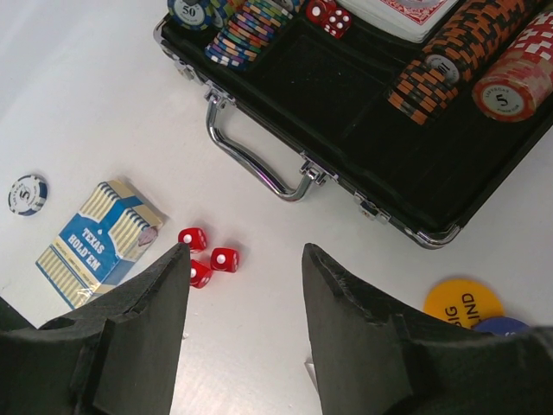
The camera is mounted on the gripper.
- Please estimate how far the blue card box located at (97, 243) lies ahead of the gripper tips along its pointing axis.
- ~0.091 meters.
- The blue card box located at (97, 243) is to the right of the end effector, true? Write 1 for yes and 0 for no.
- 0
